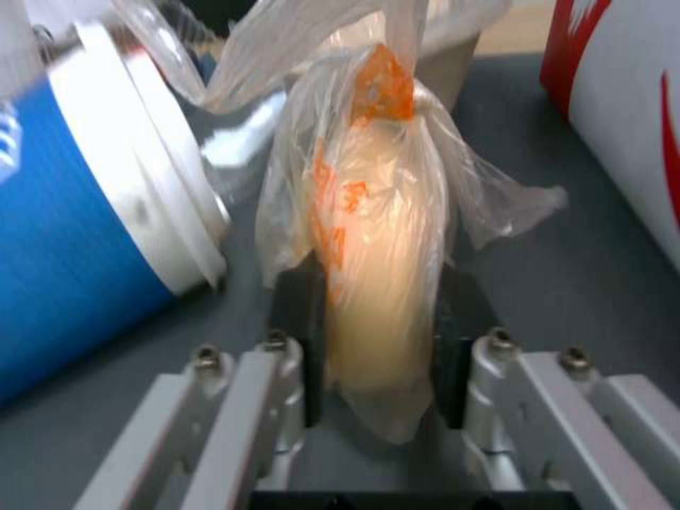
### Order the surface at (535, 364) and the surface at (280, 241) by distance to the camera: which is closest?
The surface at (535, 364), by the look of it.

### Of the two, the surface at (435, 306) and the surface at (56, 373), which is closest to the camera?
It's the surface at (435, 306).

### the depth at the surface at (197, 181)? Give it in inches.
Close to 5.7 in.

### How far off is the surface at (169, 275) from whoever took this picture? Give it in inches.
Close to 5.4 in.

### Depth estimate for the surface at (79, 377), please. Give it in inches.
6.2 in, roughly.

